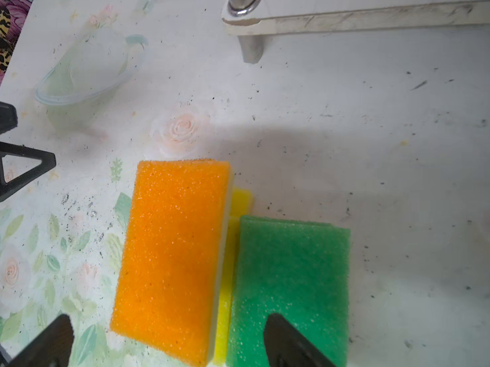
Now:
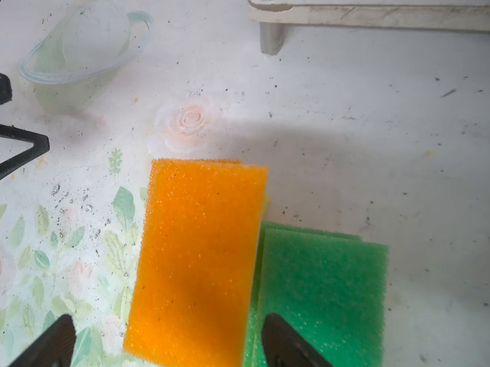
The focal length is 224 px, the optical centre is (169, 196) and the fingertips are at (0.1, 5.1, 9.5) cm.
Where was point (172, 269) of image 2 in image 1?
[150, 255]
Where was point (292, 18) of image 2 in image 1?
[262, 30]
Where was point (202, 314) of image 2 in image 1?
[175, 294]
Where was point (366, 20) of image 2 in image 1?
[327, 26]
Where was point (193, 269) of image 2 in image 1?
[168, 255]
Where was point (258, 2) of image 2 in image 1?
[230, 19]
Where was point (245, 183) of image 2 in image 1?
[209, 177]
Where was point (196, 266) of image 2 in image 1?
[170, 251]
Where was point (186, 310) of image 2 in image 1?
[162, 291]
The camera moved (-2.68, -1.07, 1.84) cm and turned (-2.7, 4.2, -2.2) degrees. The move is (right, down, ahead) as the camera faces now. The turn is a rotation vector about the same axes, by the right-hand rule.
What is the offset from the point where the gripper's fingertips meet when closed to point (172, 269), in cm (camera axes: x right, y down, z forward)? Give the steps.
Same point in image 1: (150, 255)
Lens distortion: small
Without the rotation = (150, 255) rotated by (2.7, -4.2, 2.2) degrees = (132, 243)
Disparity in x = 132 - 172 = -40 px
Pixels from centre = 132 - 169 = -37 px
Depth = (focal length · move right - pixels from centre · move ahead) / disparity = (224 · (-2.68) - (-37) · 1.84) / (-40) = (-600.32 - (-68.08)) / (-40) = -532.24 / (-40) = 13.3 cm
Right of the camera ≈ 0.2 cm
Down from the camera ≈ 4.0 cm
From the fingertips = (right, down, depth) - fingertips = (0.2, 4.0, 13.3) - (0.1, 5.1, 9.5) = (0.1, -1.1, 3.8) cm
Between the fingers? no
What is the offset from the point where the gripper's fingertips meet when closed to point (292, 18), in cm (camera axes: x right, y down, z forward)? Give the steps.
Same point in image 1: (262, 30)
Lens distortion: small
Without the rotation = (262, 30) rotated by (2.7, -4.2, 2.2) degrees = (253, 22)
Disparity in x = 253 - 292 = -39 px
Pixels from centre = 253 - 169 = 84 px
Depth = (focal length · move right - pixels from centre · move ahead) / disparity = (224 · (-2.68) - 84 · 1.84) / (-39) = (-600.32 - 154.56) / (-39) = -754.88 / (-39) = 19.4 cm
Right of the camera ≈ 10.7 cm
Down from the camera ≈ -14.5 cm
From the fingertips = (right, down, depth) - fingertips = (10.7, -14.5, 19.4) - (0.1, 5.1, 9.5) = (10.6, -19.6, 9.9) cm
Between the fingers? no
